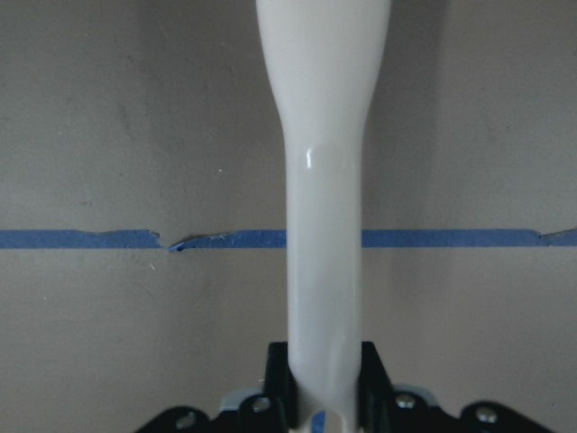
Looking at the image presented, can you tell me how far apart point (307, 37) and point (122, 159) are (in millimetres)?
106

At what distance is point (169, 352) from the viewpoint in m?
0.229

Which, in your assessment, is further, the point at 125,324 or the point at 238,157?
the point at 125,324

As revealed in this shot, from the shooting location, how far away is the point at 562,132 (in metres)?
0.191

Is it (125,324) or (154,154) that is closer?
(154,154)

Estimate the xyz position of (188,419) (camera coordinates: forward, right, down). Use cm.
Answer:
(10.4, -2.6, 5.1)

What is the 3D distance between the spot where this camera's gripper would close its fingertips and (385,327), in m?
0.080

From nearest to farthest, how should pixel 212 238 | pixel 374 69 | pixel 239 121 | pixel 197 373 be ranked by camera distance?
pixel 374 69
pixel 239 121
pixel 212 238
pixel 197 373

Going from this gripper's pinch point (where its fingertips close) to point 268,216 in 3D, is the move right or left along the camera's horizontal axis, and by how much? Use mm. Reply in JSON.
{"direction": "left", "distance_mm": 23}

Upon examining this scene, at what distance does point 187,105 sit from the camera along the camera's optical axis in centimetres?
17.9

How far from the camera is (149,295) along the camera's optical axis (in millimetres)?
214

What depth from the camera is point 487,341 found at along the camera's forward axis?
9.29 inches

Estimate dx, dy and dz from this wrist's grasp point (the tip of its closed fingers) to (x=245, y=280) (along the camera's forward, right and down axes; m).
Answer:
(0.054, -0.035, -0.026)

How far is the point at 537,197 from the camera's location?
20.3 cm

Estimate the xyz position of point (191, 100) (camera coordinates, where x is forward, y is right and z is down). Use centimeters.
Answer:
(17.8, -4.4, -4.8)

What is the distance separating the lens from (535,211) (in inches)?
8.12

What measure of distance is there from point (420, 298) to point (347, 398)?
103 mm

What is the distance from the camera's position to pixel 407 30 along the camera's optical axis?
17.1cm

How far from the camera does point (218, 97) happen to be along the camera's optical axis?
0.179m

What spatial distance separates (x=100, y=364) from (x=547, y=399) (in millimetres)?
267

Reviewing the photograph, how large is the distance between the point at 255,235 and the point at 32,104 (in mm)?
112

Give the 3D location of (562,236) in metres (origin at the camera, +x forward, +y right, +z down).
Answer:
(0.212, 0.137, 0.012)

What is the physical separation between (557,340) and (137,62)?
0.263 metres

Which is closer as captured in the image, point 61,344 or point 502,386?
point 61,344

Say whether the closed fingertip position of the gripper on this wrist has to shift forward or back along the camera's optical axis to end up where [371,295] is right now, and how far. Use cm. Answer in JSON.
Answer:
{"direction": "forward", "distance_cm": 6.1}

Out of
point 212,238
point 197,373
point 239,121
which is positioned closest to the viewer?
point 239,121

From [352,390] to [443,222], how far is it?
104 mm
